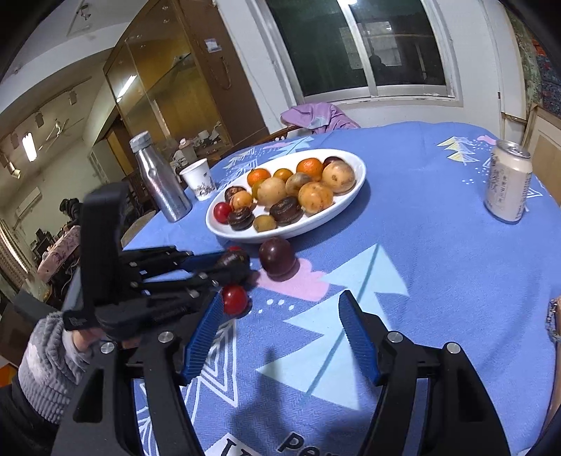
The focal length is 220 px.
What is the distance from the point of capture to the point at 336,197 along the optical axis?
0.292 meters

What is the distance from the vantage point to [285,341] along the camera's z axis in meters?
0.172

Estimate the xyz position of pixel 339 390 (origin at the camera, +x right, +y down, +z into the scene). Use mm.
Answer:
(41, 109, 124)

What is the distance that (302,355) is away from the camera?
15.7cm

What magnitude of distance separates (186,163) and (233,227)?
1.309m

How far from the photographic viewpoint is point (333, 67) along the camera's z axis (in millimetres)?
1092

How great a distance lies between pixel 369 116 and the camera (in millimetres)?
1127

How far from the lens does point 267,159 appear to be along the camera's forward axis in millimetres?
545

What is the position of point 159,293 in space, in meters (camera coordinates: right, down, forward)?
(-0.095, 0.042, 0.146)

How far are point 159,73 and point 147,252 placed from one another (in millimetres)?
1621

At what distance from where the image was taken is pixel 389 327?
0.484 ft

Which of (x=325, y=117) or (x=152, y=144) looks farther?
(x=325, y=117)

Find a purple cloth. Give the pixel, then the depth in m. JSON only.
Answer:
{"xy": [315, 117], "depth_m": 1.026}

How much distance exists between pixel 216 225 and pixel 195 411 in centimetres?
25.1

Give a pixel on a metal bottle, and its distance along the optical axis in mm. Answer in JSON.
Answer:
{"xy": [157, 178], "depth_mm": 397}

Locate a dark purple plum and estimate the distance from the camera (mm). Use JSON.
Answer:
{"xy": [277, 257], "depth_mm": 215}

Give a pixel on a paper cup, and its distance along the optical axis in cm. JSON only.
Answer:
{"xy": [200, 180], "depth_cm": 45.9}

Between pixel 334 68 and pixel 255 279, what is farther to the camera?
pixel 334 68

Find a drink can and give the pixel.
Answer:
(506,181)

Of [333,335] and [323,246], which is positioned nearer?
[333,335]

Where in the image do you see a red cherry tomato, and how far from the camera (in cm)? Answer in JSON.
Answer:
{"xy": [235, 299], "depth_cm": 19.7}

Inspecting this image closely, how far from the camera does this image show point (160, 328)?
0.125 metres

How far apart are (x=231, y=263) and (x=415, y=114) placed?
4.529ft
